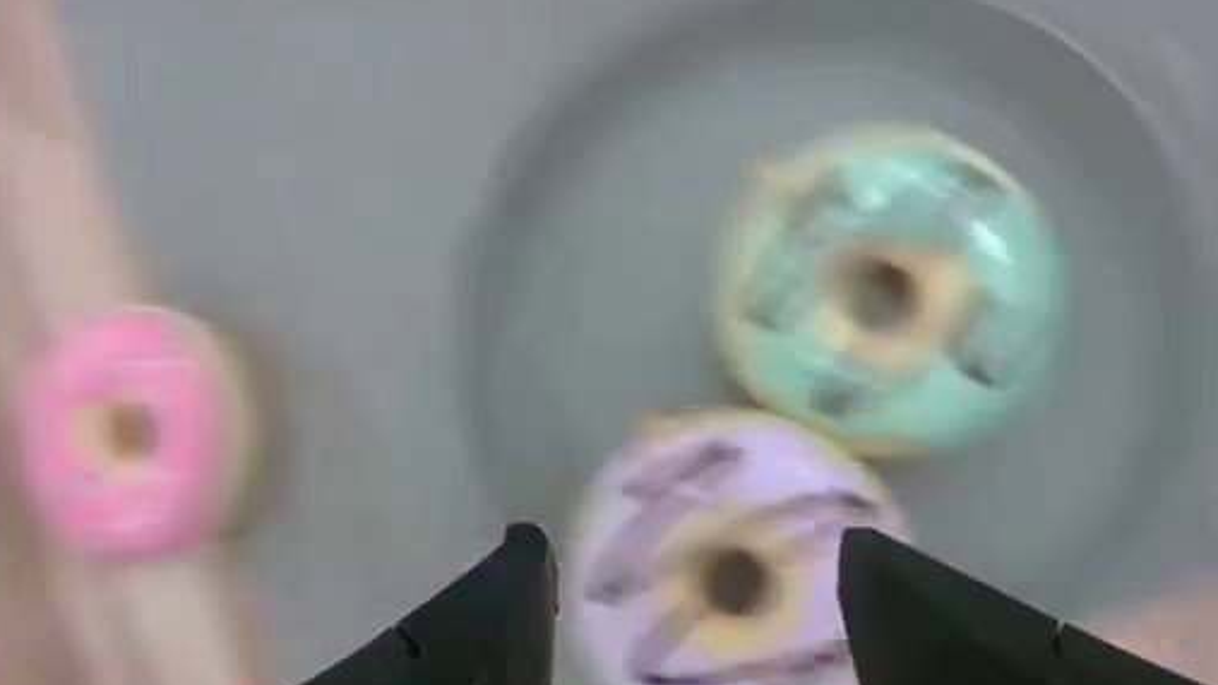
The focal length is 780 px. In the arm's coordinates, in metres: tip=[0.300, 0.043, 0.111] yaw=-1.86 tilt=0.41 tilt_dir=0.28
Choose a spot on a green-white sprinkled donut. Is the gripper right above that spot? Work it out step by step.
Green-white sprinkled donut: pixel (887, 289)
Spot straight below the gripper: (742, 496)
Offset right in the image ≈ 0.034 m
Offset up in the image ≈ 0.051 m
Image right, in the arm's axes = (cos(yaw), sin(yaw)) = (cos(-1.86), sin(-1.86)) = (-0.285, -0.958)
Image up, in the arm's axes = (-sin(yaw), cos(yaw)) = (0.958, -0.285)
Move = offset right * image right + offset up * image up = 0.034 * (-0.285, -0.958) + 0.051 * (0.958, -0.285) = (0.039, -0.047) m
Target = tip + move = (0.300, 0.043) + (0.039, -0.047) = (0.339, -0.004) m
Length of the move = sqrt(0.039^2 + (-0.047)^2) = 0.061 m
Lined up (within 0.02 m)? 0.061 >= 0.02, so no
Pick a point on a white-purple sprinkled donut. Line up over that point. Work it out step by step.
White-purple sprinkled donut: pixel (731, 585)
Spot straight below the gripper: (742, 496)
Offset right in the image ≈ -0.002 m
Offset up in the image ≈ -0.020 m
Image right, in the arm's axes = (cos(yaw), sin(yaw)) = (cos(-1.86), sin(-1.86)) = (-0.285, -0.958)
Image up, in the arm's axes = (-sin(yaw), cos(yaw)) = (0.958, -0.285)
Move = offset right * image right + offset up * image up = -0.002 * (-0.285, -0.958) + (-0.020) * (0.958, -0.285) = (-0.019, 0.008) m
Target = tip + move = (0.300, 0.043) + (-0.019, 0.008) = (0.281, 0.051) m
Length of the move = sqrt((-0.019)^2 + 0.008^2) = 0.021 m
Already lined up (within 0.02 m)? 0.021 >= 0.02, so no
